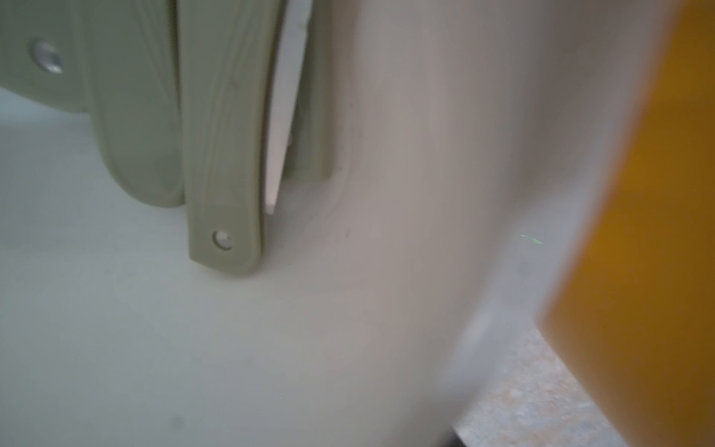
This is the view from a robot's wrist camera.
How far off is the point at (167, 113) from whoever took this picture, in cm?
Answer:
Somewhere near 6.7 cm.
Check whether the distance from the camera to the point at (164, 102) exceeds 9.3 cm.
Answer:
no
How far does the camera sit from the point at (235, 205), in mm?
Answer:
Approximately 72 mm.
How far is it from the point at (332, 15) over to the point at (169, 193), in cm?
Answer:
Best guess: 6.4 cm.
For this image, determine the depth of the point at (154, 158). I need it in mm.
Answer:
It's roughly 71 mm from the lens.
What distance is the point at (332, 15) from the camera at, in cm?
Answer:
The camera is 6.0 cm from the point at (332, 15).
